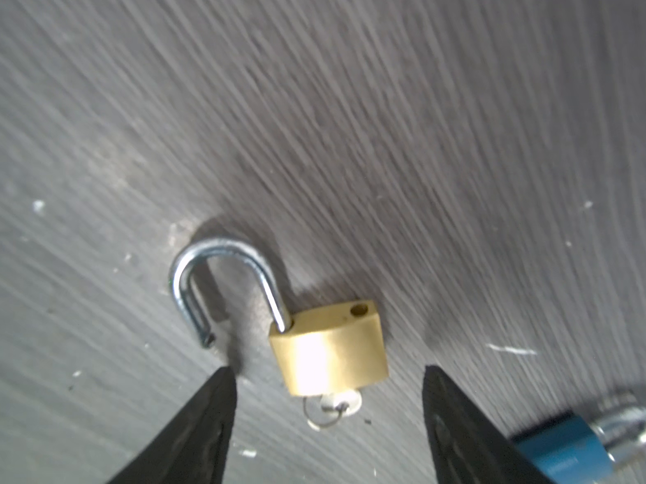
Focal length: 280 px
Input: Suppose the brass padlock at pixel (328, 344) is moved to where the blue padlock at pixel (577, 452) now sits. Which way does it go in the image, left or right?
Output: Right
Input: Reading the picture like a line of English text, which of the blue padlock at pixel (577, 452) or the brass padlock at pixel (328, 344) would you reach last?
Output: The blue padlock
